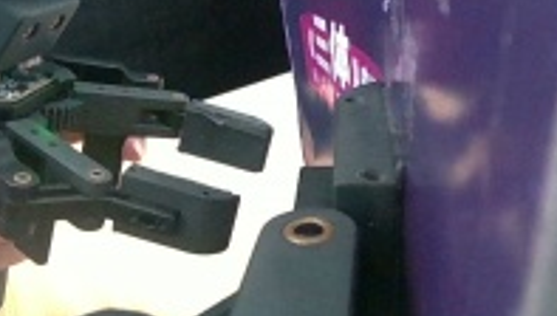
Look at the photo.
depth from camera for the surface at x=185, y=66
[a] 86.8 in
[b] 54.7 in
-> b
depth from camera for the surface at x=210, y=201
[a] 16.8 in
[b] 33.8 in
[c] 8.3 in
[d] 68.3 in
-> c
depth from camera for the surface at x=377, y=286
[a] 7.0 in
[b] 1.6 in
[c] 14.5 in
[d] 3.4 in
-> d
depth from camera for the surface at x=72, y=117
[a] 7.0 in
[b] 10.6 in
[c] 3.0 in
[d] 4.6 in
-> b
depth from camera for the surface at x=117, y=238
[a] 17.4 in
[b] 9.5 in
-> a
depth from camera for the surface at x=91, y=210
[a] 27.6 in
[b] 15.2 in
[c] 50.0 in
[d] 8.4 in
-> d
